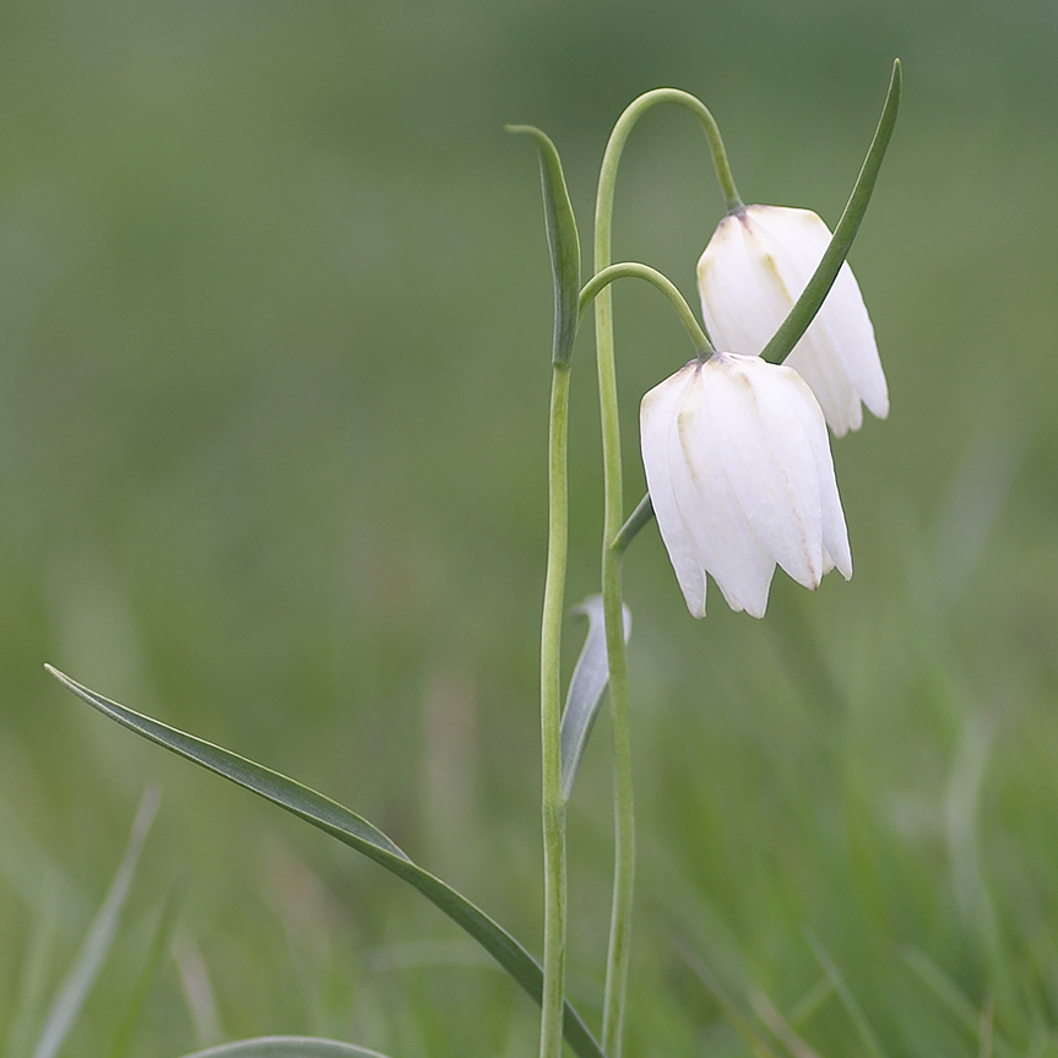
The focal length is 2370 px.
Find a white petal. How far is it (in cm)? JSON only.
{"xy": [663, 487], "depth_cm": 33.8}
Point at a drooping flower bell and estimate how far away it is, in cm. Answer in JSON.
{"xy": [741, 479], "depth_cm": 33.4}
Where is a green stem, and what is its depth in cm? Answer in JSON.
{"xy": [618, 710], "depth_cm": 36.2}
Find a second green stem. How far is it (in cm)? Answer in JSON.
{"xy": [549, 891], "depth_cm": 36.9}
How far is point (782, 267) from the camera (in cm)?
36.0
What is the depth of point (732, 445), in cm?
33.3
